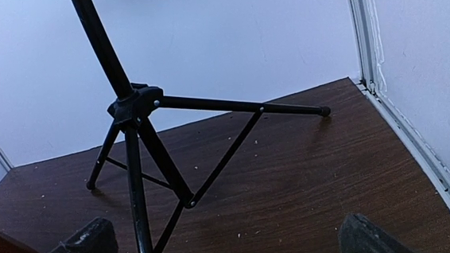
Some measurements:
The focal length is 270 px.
From where this photo was taken, how far away is the tall black tripod music stand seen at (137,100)? Give it in mm. No need to be exact. Just the number.
264
how much to nudge the hand left or right for the tall black tripod music stand
Give it in mm. No need to be exact.
89 left
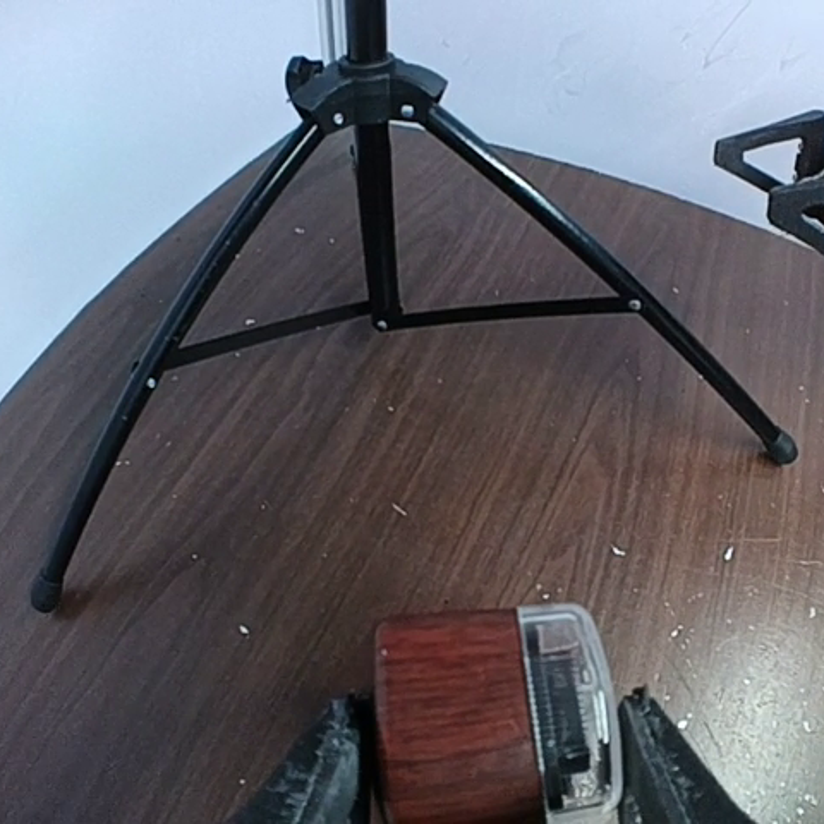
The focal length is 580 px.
From where this photo was taken, how far away is the black tripod music stand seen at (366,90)? Give it in mm. No need to be exact. Just the number.
219
how much to nudge the hand left or right for the black tripod music stand
Give it in mm. No need to be exact.
57 left
